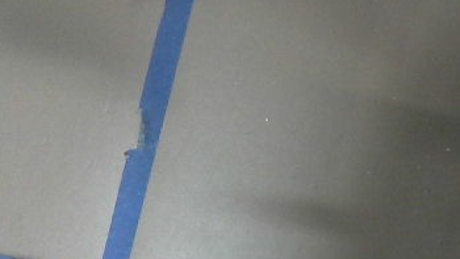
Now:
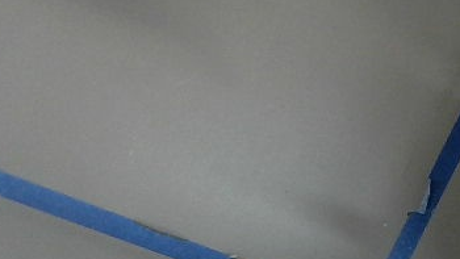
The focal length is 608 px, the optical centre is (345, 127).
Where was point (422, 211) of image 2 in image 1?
[141, 147]
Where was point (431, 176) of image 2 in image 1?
[142, 106]
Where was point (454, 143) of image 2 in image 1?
[160, 63]
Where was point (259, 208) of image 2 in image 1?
out of view
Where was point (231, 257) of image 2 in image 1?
out of view
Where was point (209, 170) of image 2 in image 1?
out of view
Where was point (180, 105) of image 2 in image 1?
out of view
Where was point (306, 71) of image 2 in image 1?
out of view
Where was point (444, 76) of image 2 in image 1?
out of view
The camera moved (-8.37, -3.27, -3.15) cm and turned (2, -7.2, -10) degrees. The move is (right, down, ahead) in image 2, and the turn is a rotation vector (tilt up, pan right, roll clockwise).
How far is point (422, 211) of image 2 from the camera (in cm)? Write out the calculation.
Match in image 1: (141, 147)
Lens distortion: small
Corrected for the turn = (141, 147) rotated by (-2, 7.2, 10) degrees = (220, 139)
Disparity in x = 220 - 422 = -202 px
Pixels from centre = 220 - 345 = -125 px
Depth = (focal length * move right - pixels from centre * move ahead) / disparity = (608 * (-8.37) - (-125) * (-3.15)) / (-202) = (-5088.96 - 393.75) / (-202) = -5482.71 / (-202) = 27.1 cm
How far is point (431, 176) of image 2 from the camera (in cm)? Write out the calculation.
Match in image 1: (142, 106)
Lens distortion: small
Corrected for the turn = (142, 106) rotated by (-2, 7.2, 10) degrees = (228, 100)
Disparity in x = 228 - 431 = -203 px
Pixels from centre = 228 - 345 = -117 px
Depth = (focal length * move right - pixels from centre * move ahead) / disparity = (608 * (-8.37) - (-117) * (-3.15)) / (-203) = (-5088.96 - 368.55) / (-203) = -5457.51 / (-203) = 26.9 cm
